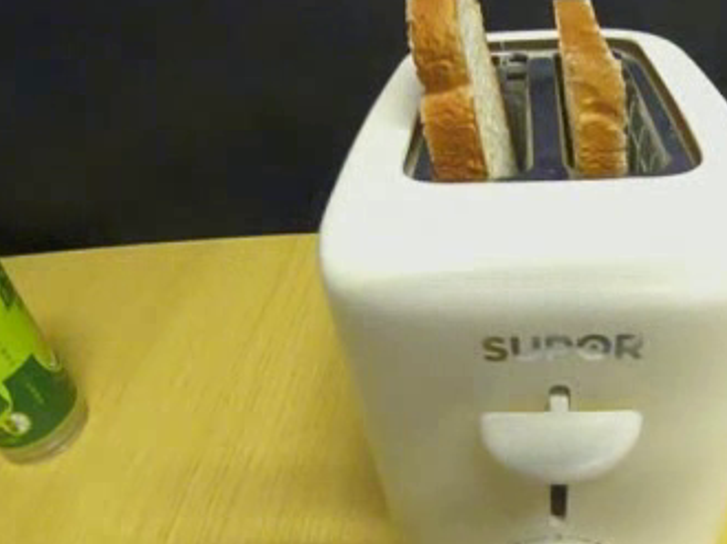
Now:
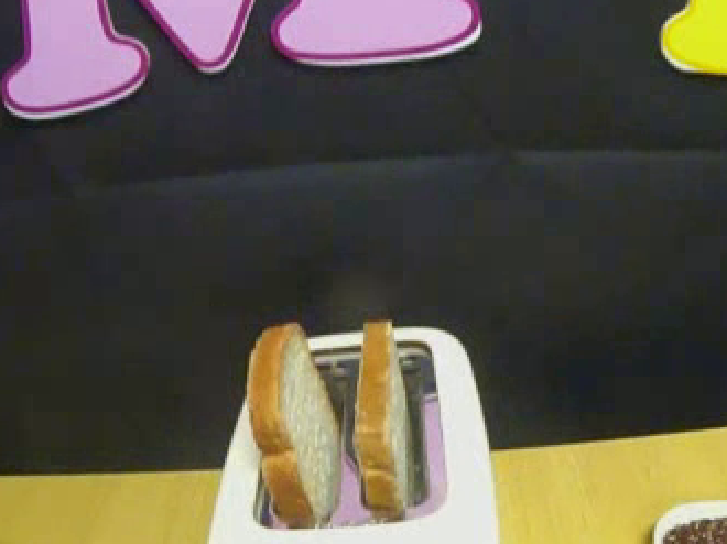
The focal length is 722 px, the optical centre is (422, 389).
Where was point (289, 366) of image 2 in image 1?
[461, 9]
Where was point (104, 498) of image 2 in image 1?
[199, 278]
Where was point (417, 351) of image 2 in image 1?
[625, 51]
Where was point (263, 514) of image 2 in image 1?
[418, 167]
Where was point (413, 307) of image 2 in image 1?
hidden
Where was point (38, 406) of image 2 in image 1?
[133, 184]
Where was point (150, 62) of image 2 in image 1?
out of view
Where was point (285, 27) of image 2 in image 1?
out of view
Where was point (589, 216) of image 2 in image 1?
out of view
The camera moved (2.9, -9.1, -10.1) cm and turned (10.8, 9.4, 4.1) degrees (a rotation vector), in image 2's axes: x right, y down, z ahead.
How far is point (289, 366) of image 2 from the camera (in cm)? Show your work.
Same point in image 1: (461, 9)
Lens distortion: too large to triangulate
Depth ≈ 33.3 cm
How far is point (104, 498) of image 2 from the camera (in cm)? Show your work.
Same point in image 1: (199, 278)
Lens distortion: too large to triangulate
Depth ≈ 55.8 cm
